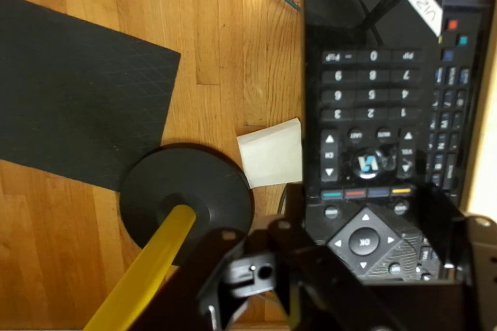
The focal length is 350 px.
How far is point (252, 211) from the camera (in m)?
0.951
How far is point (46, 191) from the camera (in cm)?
95.1
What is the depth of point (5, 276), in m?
1.037
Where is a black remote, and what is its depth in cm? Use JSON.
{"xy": [393, 76], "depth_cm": 14.2}
